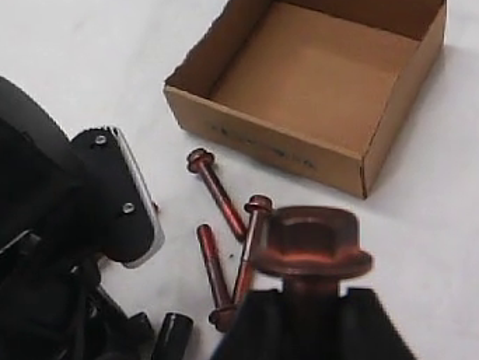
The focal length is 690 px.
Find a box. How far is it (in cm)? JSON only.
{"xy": [272, 144], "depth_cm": 44.9}
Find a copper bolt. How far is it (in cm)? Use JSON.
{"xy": [311, 248], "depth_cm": 10.6}
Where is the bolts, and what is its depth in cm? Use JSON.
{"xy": [219, 195], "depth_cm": 45.5}
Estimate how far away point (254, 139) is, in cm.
45.4
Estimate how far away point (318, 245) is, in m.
0.106
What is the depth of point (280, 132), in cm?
42.9
